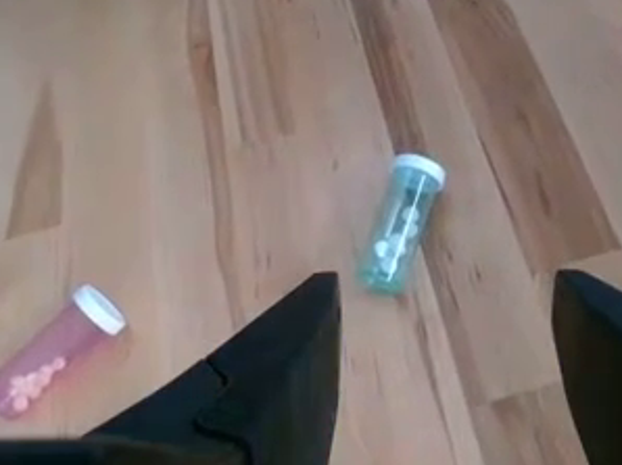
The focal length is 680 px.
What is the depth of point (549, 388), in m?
0.282
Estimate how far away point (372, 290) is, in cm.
31.5
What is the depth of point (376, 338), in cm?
30.3
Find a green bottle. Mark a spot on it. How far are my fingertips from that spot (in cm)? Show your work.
Where the fingertips would meet: at (457, 296), depth: about 10.9 cm
Green bottle: at (399, 224), depth: about 31.8 cm
Ahead = object depth - fingertip depth = 31.8 - 10.9 = 20.9 cm
Right of the fingertips: about -0.7 cm
Down from the fingertips: about 0.1 cm
Distance = sqrt(ahead^2 + right^2 + down^2) = sqrt(20.9^2 + (-0.7)^2 + 0.1^2) = 20.9 cm
